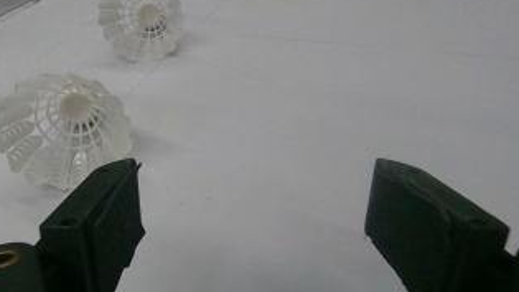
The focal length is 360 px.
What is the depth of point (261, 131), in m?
0.211
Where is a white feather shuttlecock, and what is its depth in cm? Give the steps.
Pixel: (61, 119)
Endpoints: (9, 158), (111, 94)
Apparent size = sqrt((111 - 9)**2 + (158 - 94)**2) = 120 px
Real size ~ 6.0 cm
Distance = focal length * real size / apparent size = 360 * 6.0 / 120 = 18.0 cm
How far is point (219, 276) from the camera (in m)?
0.148
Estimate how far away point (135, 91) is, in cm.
25.7
